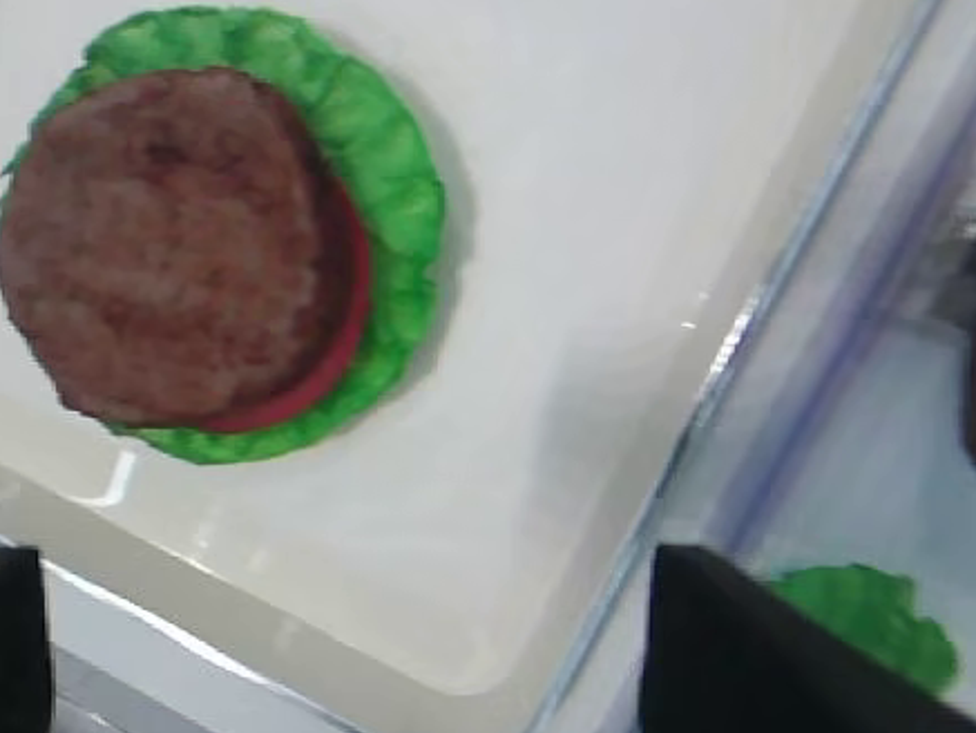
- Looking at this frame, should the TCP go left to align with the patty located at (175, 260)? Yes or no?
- yes
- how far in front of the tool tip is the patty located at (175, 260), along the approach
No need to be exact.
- Around 6 in to go.
